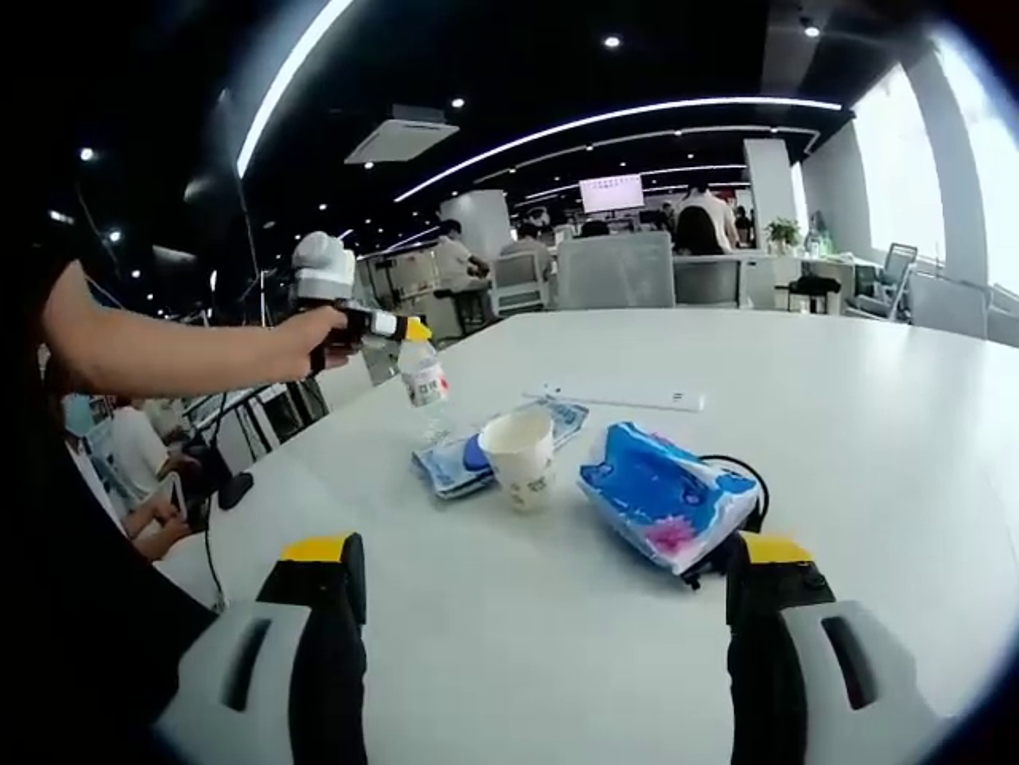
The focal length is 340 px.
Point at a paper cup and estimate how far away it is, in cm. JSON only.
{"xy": [529, 478], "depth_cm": 31.0}
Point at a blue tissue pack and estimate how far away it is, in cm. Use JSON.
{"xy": [674, 506], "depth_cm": 23.3}
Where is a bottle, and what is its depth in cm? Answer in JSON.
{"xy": [419, 365], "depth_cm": 42.1}
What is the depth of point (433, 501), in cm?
37.5
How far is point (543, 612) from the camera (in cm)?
22.2
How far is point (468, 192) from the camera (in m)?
5.331
